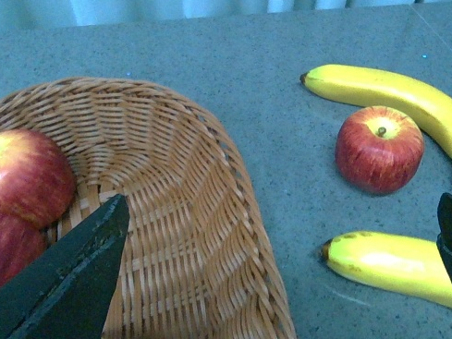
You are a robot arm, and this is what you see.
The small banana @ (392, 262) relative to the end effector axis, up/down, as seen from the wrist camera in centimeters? Down by 13.4cm
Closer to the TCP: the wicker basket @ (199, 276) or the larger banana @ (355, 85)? The wicker basket
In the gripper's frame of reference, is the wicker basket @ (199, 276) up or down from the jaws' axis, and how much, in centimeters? Down by 15.0cm
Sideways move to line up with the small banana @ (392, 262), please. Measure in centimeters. Right by 9.1cm
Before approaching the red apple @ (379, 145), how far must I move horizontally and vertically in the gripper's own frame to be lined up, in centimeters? Right by 9.5cm; down by 8.5cm
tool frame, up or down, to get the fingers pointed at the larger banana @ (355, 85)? Down
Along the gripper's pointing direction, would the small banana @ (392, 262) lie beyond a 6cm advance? Yes
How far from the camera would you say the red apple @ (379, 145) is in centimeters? 27.9cm
